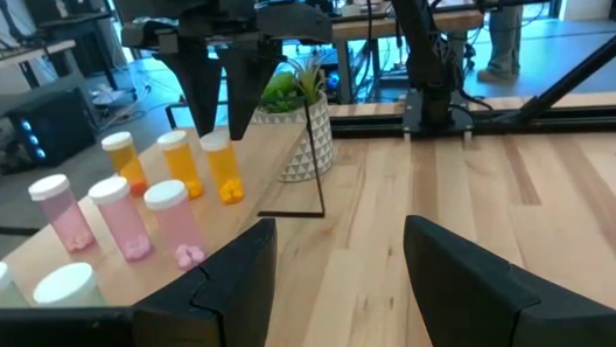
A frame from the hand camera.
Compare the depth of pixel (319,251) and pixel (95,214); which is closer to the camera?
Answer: Pixel (95,214).
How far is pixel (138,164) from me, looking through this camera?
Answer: 14.5 inches.
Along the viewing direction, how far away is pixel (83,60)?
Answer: 141.7 inches.
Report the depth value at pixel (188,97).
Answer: 12.2 inches.
